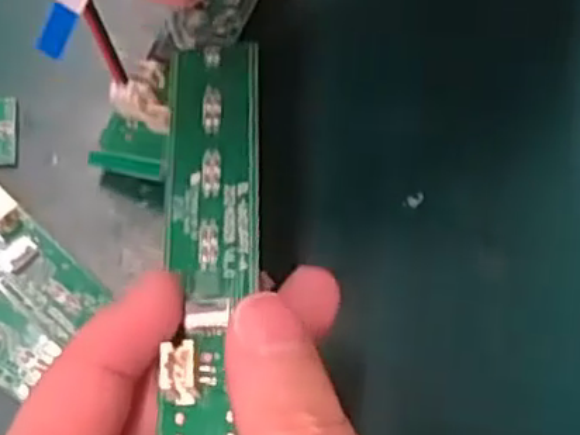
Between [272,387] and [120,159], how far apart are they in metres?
0.087

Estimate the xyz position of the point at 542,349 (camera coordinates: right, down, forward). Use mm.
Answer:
(60, 32, 213)

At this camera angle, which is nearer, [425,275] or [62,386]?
[62,386]

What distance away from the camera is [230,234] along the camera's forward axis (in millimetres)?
164

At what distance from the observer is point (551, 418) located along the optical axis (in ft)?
0.677

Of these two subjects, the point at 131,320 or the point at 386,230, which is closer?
the point at 131,320

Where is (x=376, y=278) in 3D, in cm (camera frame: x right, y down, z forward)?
(2.1, 1.5, 21.7)

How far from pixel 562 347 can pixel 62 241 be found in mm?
121

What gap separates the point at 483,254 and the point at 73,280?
0.323 feet

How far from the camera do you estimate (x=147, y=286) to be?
150 mm

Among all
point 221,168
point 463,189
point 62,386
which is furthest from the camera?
point 463,189

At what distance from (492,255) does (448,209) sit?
0.051 ft

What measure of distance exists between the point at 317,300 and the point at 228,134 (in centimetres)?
3.8

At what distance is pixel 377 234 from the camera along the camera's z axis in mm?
219

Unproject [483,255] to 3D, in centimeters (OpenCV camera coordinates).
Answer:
(4.7, 0.9, 21.9)

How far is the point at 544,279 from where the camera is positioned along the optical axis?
21.7 cm

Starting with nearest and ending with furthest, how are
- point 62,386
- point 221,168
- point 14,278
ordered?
point 62,386
point 221,168
point 14,278

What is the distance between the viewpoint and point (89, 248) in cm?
20.7

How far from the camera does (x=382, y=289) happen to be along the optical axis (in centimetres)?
21.7

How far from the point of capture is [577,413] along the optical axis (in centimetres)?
20.7

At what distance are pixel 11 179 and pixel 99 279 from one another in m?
0.033

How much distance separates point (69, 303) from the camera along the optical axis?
0.658ft
